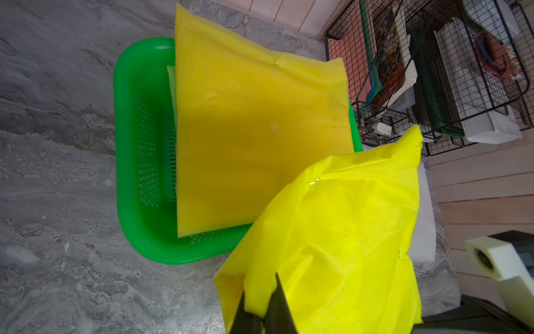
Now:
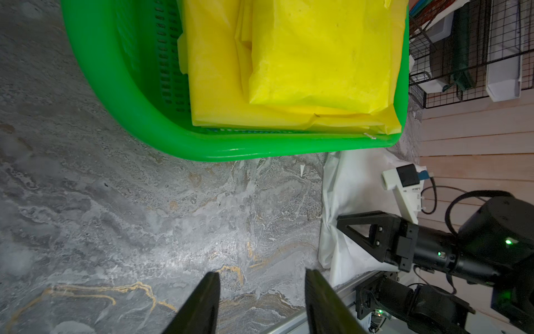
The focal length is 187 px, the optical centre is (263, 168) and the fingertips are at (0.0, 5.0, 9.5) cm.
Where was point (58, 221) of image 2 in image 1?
[109, 302]
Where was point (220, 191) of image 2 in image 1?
[215, 269]
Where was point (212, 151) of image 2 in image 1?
[188, 257]
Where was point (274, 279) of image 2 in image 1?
out of view
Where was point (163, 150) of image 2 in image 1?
[157, 261]
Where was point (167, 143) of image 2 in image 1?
[161, 258]
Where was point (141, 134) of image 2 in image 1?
[146, 253]
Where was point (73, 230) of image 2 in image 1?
[117, 307]
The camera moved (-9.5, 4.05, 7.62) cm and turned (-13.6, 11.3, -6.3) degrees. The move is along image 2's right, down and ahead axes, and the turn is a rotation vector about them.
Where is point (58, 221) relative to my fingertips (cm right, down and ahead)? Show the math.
Match in image 1: (109, 302)
Lens distortion: small, but non-square pixels can throw off triangulation
Depth by eye ≈ 14.9 cm
Right of the camera ≈ -16.4 cm
Down from the camera ≈ 4.0 cm
Offset = (right, down, depth) - fingertips = (-16.4, 4.0, 14.9) - (0.0, 5.0, 9.5) = (-16.4, -1.0, 5.4) cm
Between the fingers? no
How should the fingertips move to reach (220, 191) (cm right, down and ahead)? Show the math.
Match in image 1: (215, 269)
Lens distortion: small
Without the rotation = (215, 269) rotated by (13.6, -11.3, 6.3) degrees = (171, 215)
Parallax in x = 171 - 220 = -49 px
Pixels from centre = 171 - 263 = -92 px
Depth = (focal length × move right - pixels from centre × move ahead) / parallax = (187 × (-9.5) - (-92) × 7.62) / (-49) = (-1776.5 - (-701.04)) / (-49) = -1075.46 / (-49) = 21.9 cm
Right of the camera ≈ -5.0 cm
Down from the camera ≈ 2.5 cm
Offset = (right, down, depth) - fingertips = (-5.0, 2.5, 21.9) - (0.0, 5.0, 9.5) = (-5.0, -2.5, 12.4) cm
Between the fingers? no
